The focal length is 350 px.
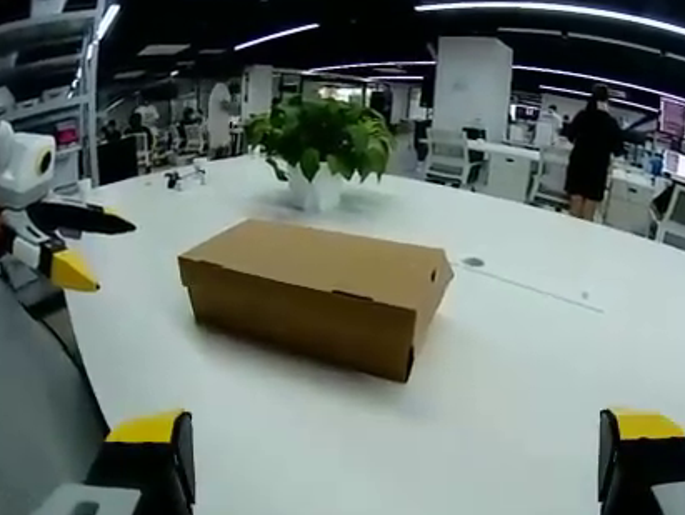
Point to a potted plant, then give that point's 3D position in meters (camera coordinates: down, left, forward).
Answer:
[319,149], at (-0.249, 0.058, 0.784)

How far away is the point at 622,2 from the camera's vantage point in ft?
6.687

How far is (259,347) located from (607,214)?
308.5cm

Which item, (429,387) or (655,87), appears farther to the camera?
(655,87)

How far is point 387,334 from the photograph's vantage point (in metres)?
0.320

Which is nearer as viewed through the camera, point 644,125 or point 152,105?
point 644,125

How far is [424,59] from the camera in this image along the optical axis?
5.227 meters

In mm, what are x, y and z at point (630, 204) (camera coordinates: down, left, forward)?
(-465, -2358, 2165)

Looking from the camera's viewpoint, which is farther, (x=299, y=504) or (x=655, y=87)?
(x=655, y=87)

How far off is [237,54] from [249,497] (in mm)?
7155

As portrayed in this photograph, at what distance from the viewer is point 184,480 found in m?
0.076

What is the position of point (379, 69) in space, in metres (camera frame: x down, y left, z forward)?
(-3.258, -0.537, 5.437)

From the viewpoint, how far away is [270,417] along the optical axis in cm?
29.6

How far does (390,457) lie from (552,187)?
3.268 meters

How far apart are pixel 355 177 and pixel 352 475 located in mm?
1194

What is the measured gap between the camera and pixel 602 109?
6.724 feet

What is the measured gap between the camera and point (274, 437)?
0.898 ft

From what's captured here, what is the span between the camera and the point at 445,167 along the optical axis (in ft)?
11.230
